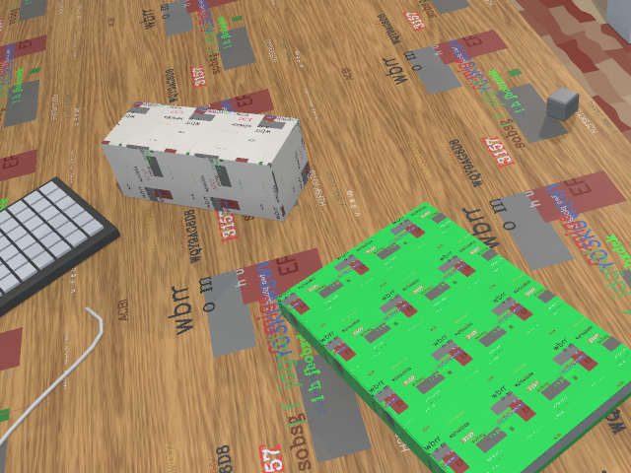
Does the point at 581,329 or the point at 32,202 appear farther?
the point at 32,202

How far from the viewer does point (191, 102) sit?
3.086 ft

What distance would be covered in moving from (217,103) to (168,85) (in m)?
0.09

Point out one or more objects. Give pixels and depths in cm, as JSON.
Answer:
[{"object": "block", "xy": [562, 103], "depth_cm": 79.0}]

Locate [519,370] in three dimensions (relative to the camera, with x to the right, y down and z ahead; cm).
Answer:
(14.9, 9.8, 57.7)

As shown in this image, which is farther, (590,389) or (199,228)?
(199,228)

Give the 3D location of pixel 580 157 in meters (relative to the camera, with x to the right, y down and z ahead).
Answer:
(0.257, -0.077, 0.762)

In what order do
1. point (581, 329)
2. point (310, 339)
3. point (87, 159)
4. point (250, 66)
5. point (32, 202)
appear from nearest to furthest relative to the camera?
point (581, 329), point (310, 339), point (32, 202), point (87, 159), point (250, 66)

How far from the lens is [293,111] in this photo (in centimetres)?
89.4

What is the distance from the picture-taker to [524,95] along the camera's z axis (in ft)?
2.77

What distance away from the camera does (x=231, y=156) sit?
73.4cm

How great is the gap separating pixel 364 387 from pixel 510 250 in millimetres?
197

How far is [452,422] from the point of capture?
0.56m

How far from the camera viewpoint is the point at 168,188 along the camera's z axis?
79.7cm

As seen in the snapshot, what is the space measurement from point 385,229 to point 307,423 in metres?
0.19

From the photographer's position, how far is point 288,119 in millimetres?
760

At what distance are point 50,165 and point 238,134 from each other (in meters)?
0.27

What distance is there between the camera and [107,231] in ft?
2.55
